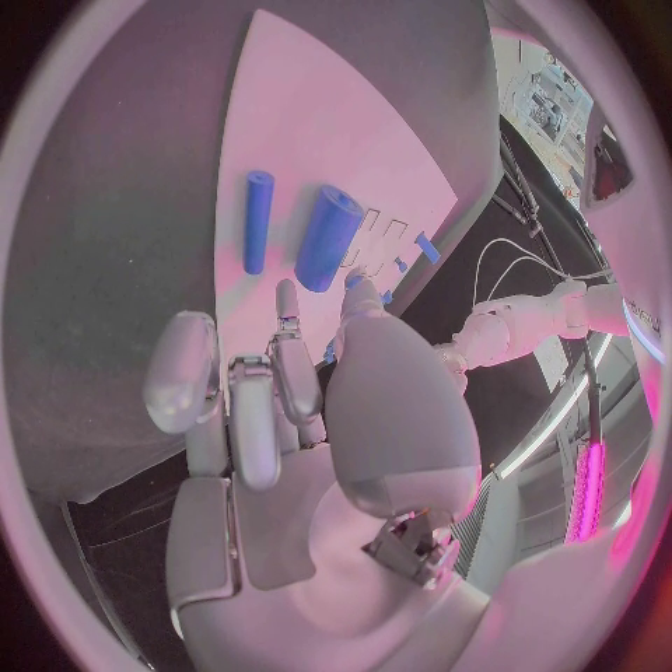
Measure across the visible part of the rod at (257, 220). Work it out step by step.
True size ≈ 4.9 cm
Opposite edges: (254, 274), (261, 172)
Size in pixels = √((261 - 254)² + (274 - 172)²) = 102 px
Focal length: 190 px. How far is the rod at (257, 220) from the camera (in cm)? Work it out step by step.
Distance from the camera = focal length × true size / size in pixels = 190 × 4.9 / 102 = 9.1 cm
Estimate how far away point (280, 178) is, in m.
0.091
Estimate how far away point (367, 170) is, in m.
0.122
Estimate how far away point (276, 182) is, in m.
0.092
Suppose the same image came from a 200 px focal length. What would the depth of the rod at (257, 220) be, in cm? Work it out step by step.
Distance from the camera = focal length × true size / size in pixels = 200 × 4.9 / 102 = 9.6 cm
